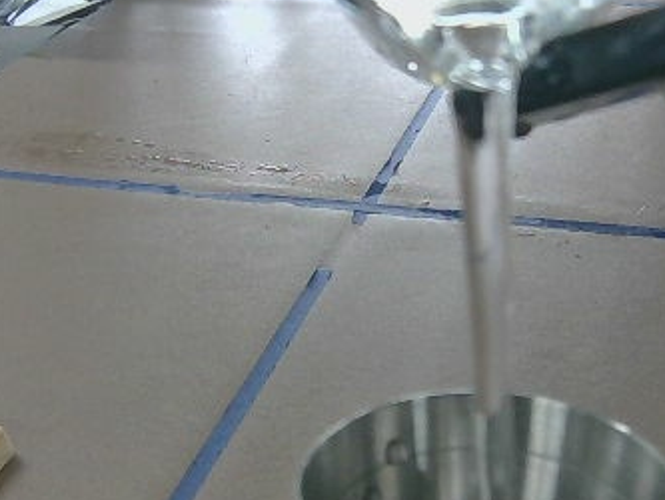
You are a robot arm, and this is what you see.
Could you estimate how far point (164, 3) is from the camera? Measured from the camera, point (164, 3) is 98.3 centimetres away.
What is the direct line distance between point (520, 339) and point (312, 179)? As the crow flies, point (520, 339) to point (312, 179) is 21.8 centimetres.
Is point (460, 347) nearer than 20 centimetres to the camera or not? No.
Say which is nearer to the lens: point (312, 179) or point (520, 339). In this photo, of point (312, 179) and point (520, 339), the one closer to the camera is point (520, 339).
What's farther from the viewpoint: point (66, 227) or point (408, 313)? In terms of distance to the camera, between point (66, 227) and point (408, 313) the larger belongs to point (66, 227).
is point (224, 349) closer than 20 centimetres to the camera No.
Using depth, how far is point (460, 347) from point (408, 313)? The straight-line distance between point (460, 347) and point (408, 313) is 4.1 centimetres.
